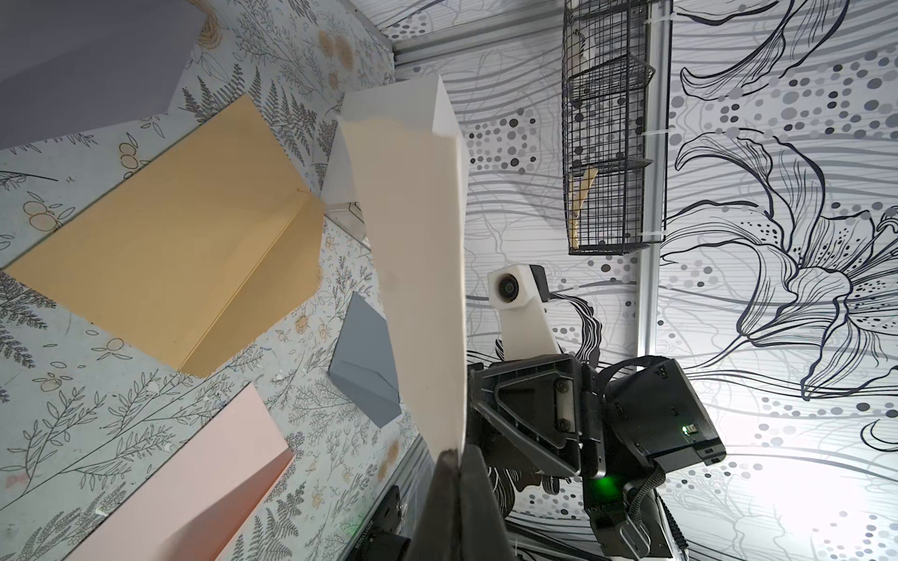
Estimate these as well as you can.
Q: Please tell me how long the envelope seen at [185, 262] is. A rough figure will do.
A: Around 22cm, longest side.
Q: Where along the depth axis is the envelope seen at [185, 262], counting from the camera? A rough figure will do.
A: Estimated at 26cm.
